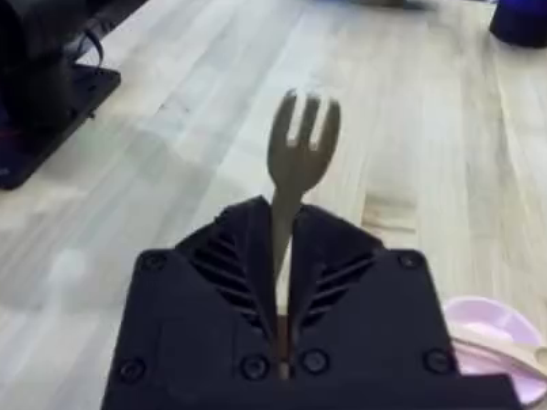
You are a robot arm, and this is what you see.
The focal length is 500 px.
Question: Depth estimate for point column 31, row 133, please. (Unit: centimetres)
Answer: 46

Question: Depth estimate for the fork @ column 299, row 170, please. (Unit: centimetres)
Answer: 19

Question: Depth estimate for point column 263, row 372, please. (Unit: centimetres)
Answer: 12

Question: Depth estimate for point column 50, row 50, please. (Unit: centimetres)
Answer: 41

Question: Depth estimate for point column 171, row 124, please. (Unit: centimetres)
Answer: 52

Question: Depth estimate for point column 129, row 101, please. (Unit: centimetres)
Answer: 55

